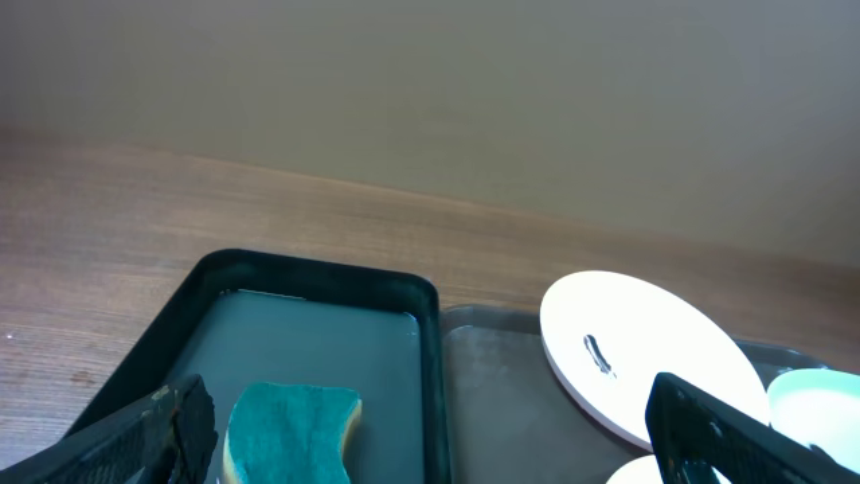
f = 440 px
the smeared plate at <625, 334> is the destination; in depth from the camera, the sponge goes farther
direction to move the smeared plate at <625, 334> to reach the black tray at <273, 317>, left or right: left
Looking at the image, the sponge is positioned relative to the smeared plate at <625, 334> in this vertical direction: down.
For the sponge at <293, 421> to end up where the black tray at <273, 317> is, the camera-frame move is 5.0 cm left, 3.8 cm up and 10.9 cm forward.
